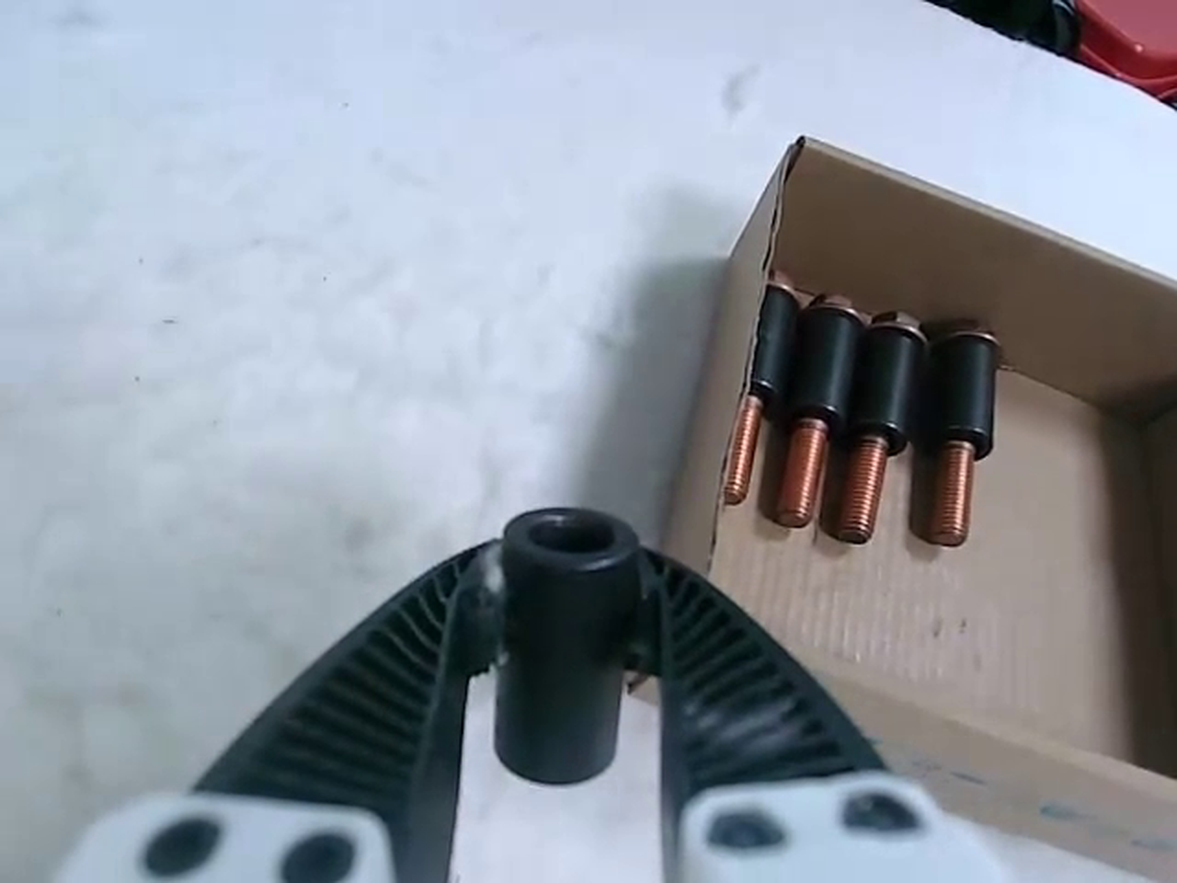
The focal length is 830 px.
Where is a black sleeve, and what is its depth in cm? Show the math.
Location: (561, 646)
Opposite edges: (567, 783), (577, 509)
Span in pixels = √((577 − 567)² + (783 − 509)²) = 274 px
Physical span ≈ 4.4 cm
Distance = focal length × physical span / span in pixels = 830 × 4.4 / 274 = 13.3 cm
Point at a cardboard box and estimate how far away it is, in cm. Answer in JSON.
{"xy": [957, 240], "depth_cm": 23.4}
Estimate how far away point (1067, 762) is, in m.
0.165
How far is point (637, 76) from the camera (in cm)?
30.0
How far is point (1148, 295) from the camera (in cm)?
23.4
